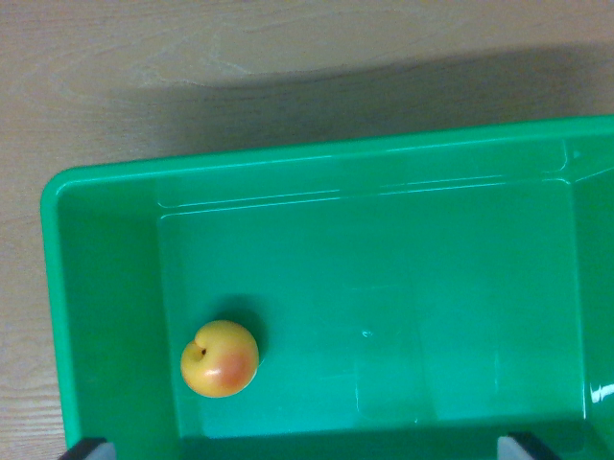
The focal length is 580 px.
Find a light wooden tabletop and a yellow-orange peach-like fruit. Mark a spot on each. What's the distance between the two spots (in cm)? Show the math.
Light wooden tabletop: at (192, 57), depth ≈ 49.3 cm
Yellow-orange peach-like fruit: at (220, 358), depth ≈ 45.0 cm
Gap in the image plane ≈ 24.5 cm
Depth gap = 49.3 - 45.0 = 4.3 cm
Total distance = √(gap in the image plane² + depth gap²) = √(24.5² + 4.3²) = 24.9 cm
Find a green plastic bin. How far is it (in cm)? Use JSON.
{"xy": [106, 287], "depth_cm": 42.6}
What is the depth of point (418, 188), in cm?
48.2
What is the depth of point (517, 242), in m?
0.48
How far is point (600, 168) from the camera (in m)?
0.43
